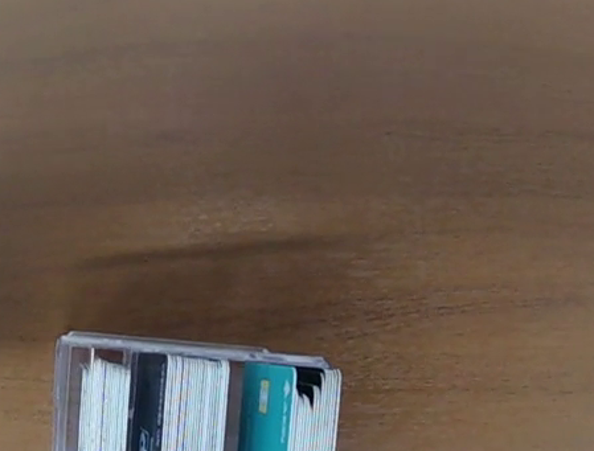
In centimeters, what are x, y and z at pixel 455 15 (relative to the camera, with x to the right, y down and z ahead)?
(8.7, -11.8, 28.0)

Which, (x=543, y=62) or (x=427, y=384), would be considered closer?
(x=427, y=384)

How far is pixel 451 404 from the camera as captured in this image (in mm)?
232

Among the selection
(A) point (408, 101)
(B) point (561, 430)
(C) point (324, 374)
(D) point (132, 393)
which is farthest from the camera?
(A) point (408, 101)

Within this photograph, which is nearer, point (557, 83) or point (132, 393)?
point (132, 393)

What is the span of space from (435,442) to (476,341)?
0.049 m

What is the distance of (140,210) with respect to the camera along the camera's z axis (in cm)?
25.4

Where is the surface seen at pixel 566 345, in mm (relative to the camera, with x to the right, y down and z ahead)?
(130, 53, 238)

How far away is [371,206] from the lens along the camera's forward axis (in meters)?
0.253

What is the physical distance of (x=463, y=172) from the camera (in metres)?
0.258

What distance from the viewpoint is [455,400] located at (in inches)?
9.16

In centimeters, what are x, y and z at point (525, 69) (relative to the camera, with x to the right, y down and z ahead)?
(12.3, -8.8, 27.3)

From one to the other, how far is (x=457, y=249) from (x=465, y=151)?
0.049 m

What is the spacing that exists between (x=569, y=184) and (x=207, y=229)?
18.1 cm

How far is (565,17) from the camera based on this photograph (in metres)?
0.283

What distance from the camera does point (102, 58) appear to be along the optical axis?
27.4 cm

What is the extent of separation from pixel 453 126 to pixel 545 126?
53 millimetres

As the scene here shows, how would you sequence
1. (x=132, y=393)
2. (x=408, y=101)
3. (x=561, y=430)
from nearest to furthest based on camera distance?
(x=132, y=393)
(x=561, y=430)
(x=408, y=101)

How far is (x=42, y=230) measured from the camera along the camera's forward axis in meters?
0.252

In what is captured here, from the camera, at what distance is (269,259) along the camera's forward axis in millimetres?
248

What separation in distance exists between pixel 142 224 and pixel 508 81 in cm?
19.9

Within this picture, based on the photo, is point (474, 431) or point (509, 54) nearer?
point (474, 431)

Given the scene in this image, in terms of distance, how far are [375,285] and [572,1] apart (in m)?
0.220
